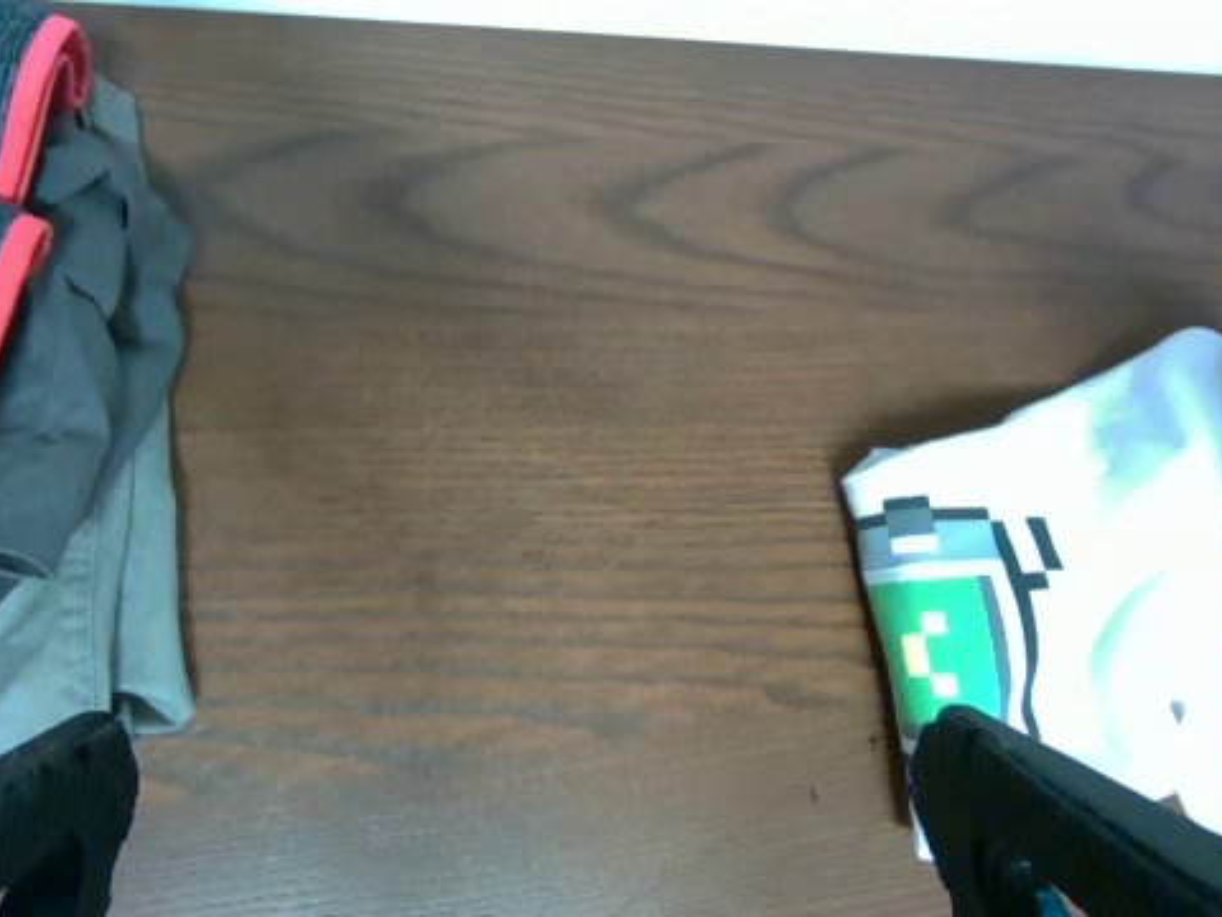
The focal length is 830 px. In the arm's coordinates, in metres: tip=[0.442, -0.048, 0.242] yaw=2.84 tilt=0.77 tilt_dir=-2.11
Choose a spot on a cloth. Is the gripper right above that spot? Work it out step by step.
Cloth: at (1090, 610)
Where the gripper would land: (384, 720)
Gap right in the image ≈ 0.296 m
Gap up in the image ≈ 0.046 m
Image right, in the arm's axes = (cos(yaw), sin(yaw)) = (cos(2.84), sin(2.84)) = (-0.955, 0.297)
Image up, in the arm's axes = (-sin(yaw), cos(yaw)) = (-0.297, -0.955)
Move = gap right * image right + gap up * image up = 0.296 * (-0.955, 0.297) + 0.046 * (-0.297, -0.955) = (-0.296, 0.044) m
Target = tip + move = (0.442, -0.048) + (-0.296, 0.044) = (0.146, -0.004) m
Length of the move = sqrt((-0.296)^2 + 0.044^2) = 0.299 m
Lined up (within 0.02 m)? 0.299 >= 0.02, so no
